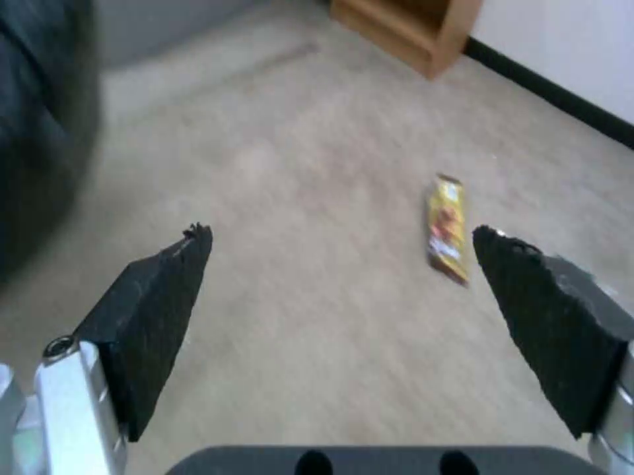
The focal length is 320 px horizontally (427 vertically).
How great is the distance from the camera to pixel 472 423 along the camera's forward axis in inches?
15.62

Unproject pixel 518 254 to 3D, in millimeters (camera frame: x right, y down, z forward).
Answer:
(62, 4, 99)

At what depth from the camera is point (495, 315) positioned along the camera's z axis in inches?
19.82

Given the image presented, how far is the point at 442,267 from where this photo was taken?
0.529 metres

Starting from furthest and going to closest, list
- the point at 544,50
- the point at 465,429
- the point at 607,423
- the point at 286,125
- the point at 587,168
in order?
1. the point at 544,50
2. the point at 587,168
3. the point at 286,125
4. the point at 465,429
5. the point at 607,423

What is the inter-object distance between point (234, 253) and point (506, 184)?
0.618m

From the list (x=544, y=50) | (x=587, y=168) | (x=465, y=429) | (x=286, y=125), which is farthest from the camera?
(x=544, y=50)

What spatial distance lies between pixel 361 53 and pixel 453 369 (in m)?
0.778

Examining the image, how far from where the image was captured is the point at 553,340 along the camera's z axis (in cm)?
8.6

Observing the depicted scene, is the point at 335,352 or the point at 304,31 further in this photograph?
the point at 304,31

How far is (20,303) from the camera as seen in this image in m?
0.366

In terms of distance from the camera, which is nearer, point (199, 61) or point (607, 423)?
point (607, 423)

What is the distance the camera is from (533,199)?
28.10 inches

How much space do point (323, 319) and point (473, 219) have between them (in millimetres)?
371

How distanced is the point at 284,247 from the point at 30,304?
311 mm

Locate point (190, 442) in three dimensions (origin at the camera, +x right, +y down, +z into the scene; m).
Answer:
(-0.130, 0.156, 0.325)

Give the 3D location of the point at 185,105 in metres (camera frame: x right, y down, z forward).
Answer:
(-0.266, -0.201, 0.643)

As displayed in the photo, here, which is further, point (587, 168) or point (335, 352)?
point (587, 168)

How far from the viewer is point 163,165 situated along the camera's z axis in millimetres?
537

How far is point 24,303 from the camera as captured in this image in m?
0.367

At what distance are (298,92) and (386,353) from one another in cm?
52.8

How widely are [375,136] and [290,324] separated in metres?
0.430

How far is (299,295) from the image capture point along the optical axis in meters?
0.451
